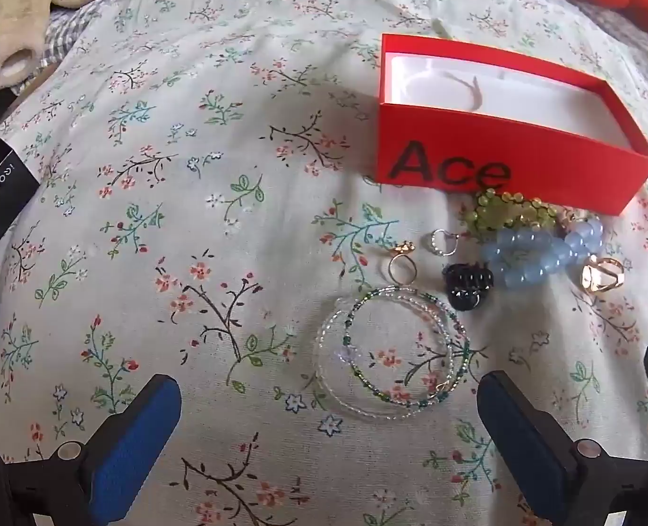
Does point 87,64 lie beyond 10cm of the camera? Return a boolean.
True
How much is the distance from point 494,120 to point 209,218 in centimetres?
16.2cm.
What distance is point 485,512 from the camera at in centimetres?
11.0cm.
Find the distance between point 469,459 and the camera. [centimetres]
12.4cm.
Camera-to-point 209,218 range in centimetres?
19.1cm.
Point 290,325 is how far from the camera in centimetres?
16.2cm.
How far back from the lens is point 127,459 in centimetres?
6.7cm.
